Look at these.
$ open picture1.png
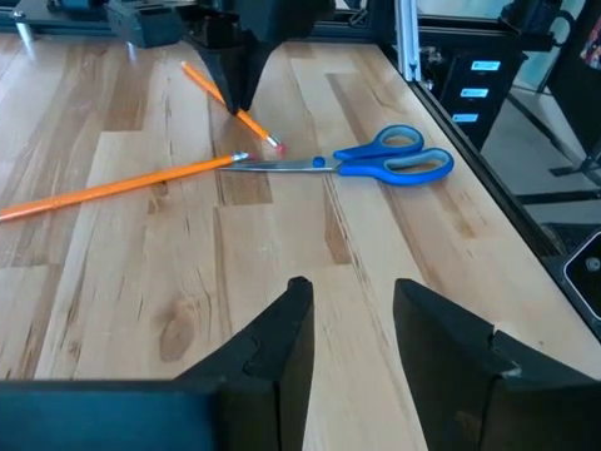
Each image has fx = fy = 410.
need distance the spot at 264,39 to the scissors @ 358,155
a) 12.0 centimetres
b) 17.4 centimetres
a
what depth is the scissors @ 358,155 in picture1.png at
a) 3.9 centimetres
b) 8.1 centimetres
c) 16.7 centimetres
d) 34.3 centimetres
d
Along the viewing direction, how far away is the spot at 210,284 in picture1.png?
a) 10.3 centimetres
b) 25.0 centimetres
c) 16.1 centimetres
b
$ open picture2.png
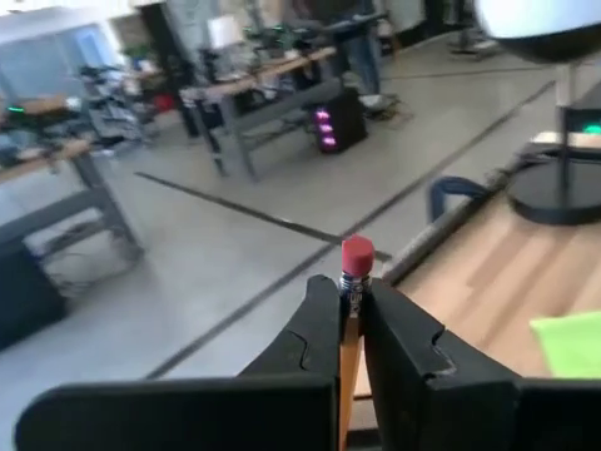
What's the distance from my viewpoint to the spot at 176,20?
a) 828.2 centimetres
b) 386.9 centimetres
b
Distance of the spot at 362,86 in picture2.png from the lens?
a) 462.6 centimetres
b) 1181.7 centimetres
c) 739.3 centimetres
a
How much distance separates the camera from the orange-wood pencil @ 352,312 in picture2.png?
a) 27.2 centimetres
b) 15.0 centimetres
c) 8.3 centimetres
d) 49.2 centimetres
c
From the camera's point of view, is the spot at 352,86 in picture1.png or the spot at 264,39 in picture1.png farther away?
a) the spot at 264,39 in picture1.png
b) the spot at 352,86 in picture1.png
b
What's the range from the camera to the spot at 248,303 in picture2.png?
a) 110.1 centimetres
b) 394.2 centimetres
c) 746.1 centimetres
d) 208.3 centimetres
d
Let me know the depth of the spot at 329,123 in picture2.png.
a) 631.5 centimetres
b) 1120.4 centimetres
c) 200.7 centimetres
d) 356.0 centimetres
d
